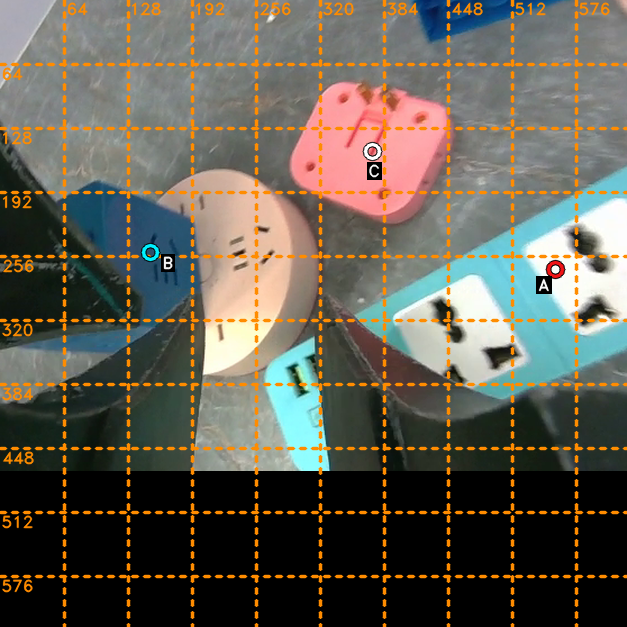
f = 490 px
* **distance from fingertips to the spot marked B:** 0.079 m
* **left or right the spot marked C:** Right
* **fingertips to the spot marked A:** 0.096 m
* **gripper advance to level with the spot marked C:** 0.088 m
